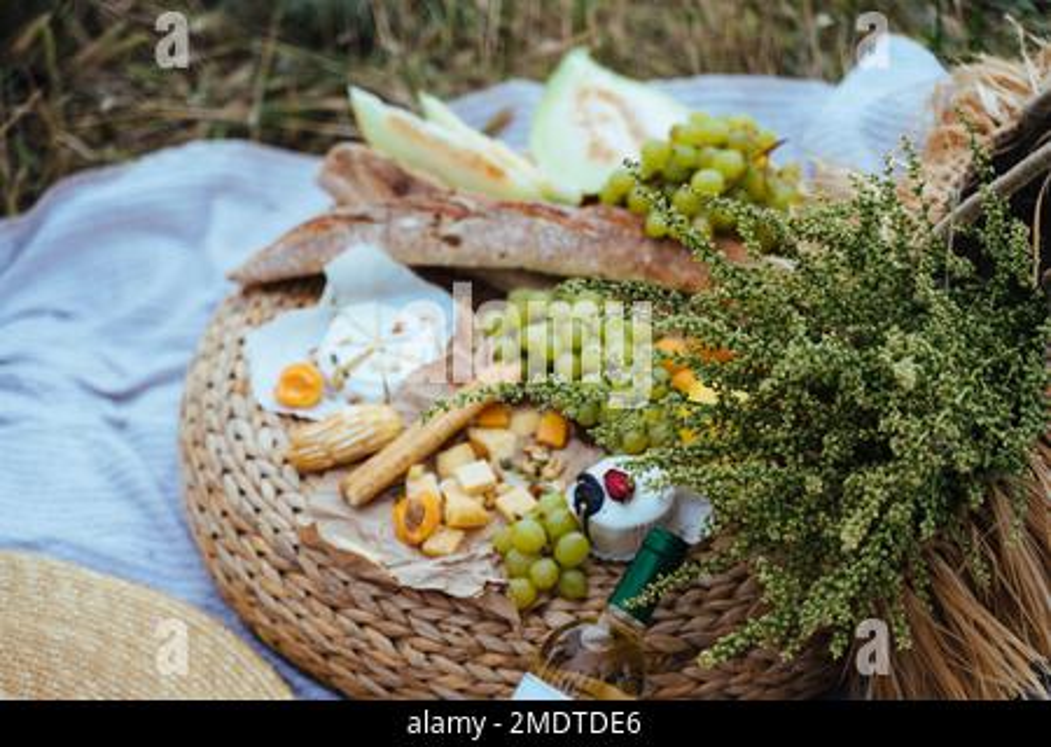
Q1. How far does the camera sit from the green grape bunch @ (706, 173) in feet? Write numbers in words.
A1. five feet

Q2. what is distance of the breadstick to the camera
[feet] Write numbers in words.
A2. five feet

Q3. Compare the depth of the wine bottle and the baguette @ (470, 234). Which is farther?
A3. the baguette

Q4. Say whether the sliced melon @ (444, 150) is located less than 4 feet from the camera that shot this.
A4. no

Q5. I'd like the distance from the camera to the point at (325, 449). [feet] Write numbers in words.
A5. five feet

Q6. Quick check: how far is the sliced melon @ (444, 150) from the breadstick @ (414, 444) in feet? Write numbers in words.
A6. one foot

